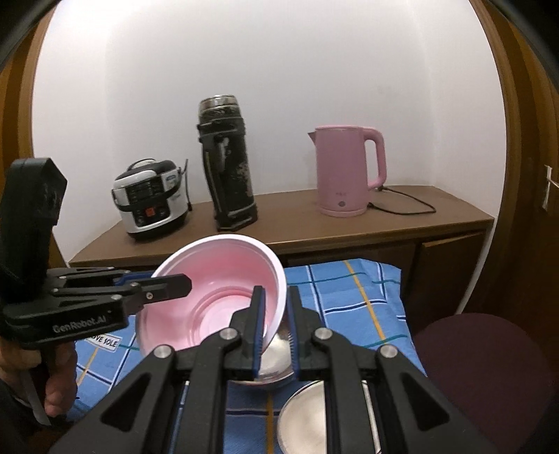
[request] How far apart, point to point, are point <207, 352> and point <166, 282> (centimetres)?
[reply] 9.4cm
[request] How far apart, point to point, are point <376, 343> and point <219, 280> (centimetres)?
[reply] 22.5cm
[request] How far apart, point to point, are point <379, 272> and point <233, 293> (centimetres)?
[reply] 33.1cm
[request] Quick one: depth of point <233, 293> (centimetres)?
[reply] 18.7cm
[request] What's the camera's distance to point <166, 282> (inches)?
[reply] 5.6in
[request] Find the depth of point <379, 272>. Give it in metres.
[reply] 0.397m
